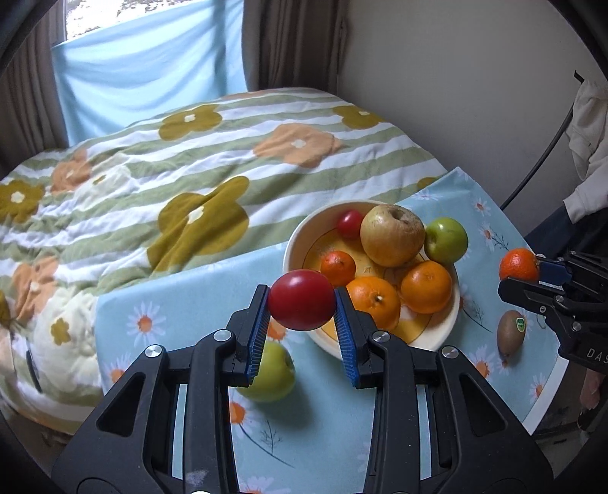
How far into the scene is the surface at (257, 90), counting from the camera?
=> ~117.6 cm
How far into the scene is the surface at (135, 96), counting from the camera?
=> ~87.2 cm
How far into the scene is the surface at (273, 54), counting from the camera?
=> ~102.1 cm
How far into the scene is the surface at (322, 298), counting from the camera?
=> ~10.5 cm
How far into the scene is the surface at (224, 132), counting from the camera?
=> ~75.1 cm
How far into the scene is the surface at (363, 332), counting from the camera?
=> ~8.2 cm
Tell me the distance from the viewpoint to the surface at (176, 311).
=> ~21.4 cm
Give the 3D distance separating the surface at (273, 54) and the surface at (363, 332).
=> ~140.1 cm
